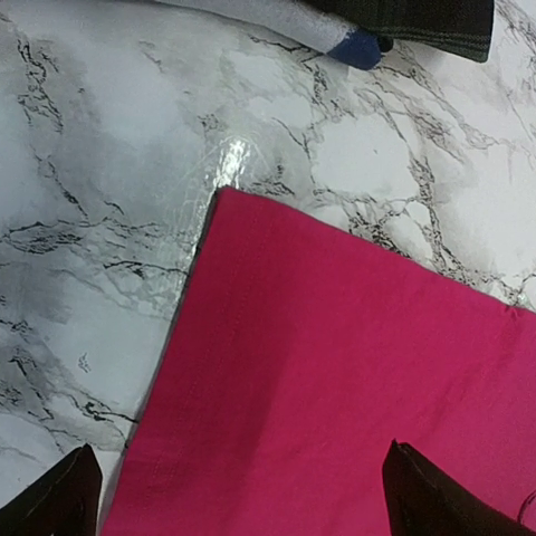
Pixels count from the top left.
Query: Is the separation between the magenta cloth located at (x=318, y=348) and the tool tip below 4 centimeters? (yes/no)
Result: No.
